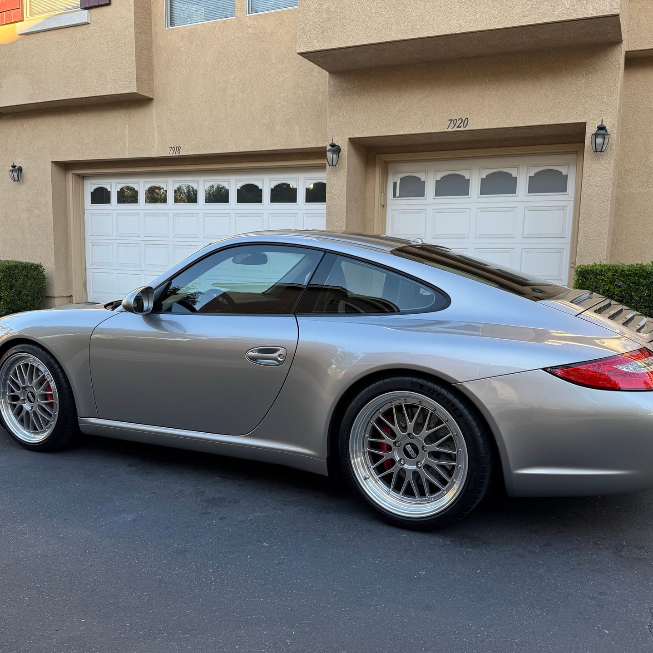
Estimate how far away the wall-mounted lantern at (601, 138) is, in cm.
795.3
